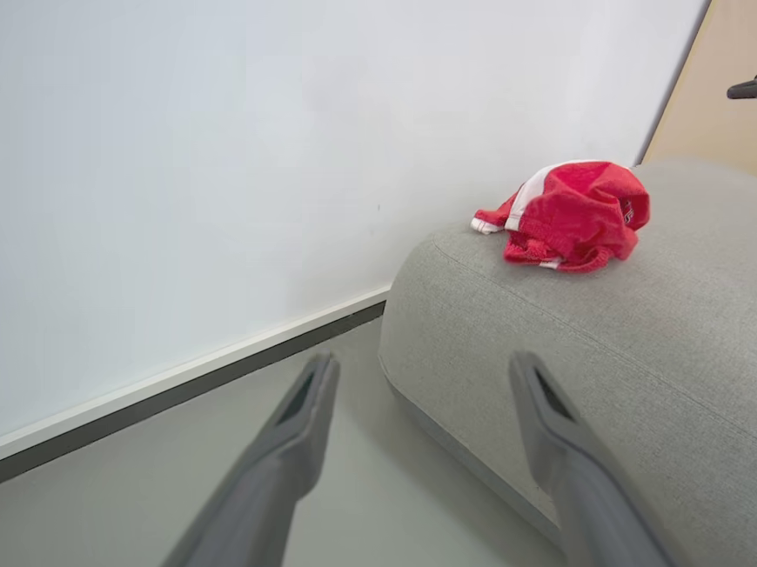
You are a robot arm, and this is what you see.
How much distance separates the camera from the seat at (639, 375)?
A) 0.804 metres B) 1.618 metres C) 0.400 metres D) 3.256 metres
-> C
how long the crumpled red garment at (570, 217) in real life
A) 0.199 metres B) 0.128 metres C) 0.309 metres D) 0.482 metres
-> A
Let's figure out how wide the crumpled red garment at (570, 217) is.
A) 0.021 metres B) 0.065 metres C) 0.114 metres D) 0.037 metres
-> C
distance from the seat at (639, 375) to the crumpled red garment at (570, 217)?
A) 0.327 metres B) 0.617 metres C) 0.173 metres D) 0.092 metres
-> C
